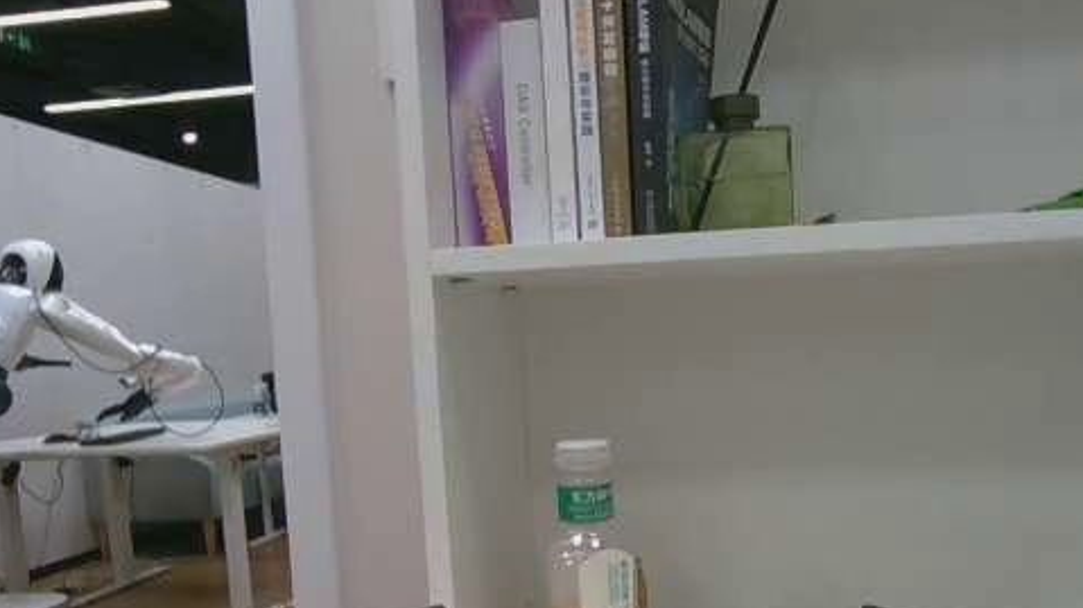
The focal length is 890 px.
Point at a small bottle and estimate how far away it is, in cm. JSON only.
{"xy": [593, 575], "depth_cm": 63.2}
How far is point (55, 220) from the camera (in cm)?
419.8
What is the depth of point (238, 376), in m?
5.375
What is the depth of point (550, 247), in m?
0.608
